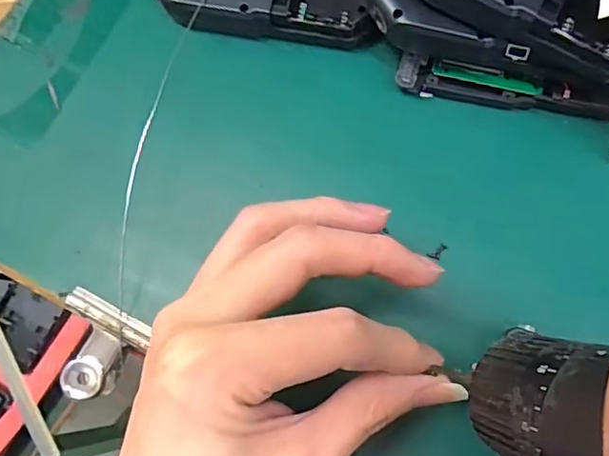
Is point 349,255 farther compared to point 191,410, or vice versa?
point 349,255

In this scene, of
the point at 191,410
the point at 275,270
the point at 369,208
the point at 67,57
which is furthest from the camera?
the point at 67,57

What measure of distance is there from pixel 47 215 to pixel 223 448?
175mm

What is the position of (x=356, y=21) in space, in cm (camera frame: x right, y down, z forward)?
(2.7, -10.1, 28.5)

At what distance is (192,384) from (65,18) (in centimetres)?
23.9

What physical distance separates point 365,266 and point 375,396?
0.046 meters

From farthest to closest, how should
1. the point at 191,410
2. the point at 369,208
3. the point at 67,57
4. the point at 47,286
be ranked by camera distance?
1. the point at 67,57
2. the point at 47,286
3. the point at 369,208
4. the point at 191,410

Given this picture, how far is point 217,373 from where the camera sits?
6.38 inches

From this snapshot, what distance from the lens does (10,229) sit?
293 mm

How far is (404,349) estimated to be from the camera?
18.7 cm

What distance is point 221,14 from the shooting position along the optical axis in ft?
0.946

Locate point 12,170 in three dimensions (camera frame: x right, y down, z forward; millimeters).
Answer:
(-140, -27, 301)

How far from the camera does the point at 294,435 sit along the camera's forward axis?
0.586 ft

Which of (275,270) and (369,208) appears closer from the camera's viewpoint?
(275,270)

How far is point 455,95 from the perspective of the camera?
28.2 cm

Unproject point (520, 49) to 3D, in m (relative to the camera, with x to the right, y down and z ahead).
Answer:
(0.099, -0.081, 0.253)

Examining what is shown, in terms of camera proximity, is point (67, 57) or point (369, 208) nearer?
point (369, 208)

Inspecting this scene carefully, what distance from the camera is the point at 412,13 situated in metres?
0.256

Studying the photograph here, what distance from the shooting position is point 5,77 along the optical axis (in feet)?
1.025

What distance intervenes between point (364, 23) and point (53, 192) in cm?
17.3

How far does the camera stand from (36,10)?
0.324 meters

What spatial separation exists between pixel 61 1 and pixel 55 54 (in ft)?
0.104

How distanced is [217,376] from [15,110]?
211 millimetres
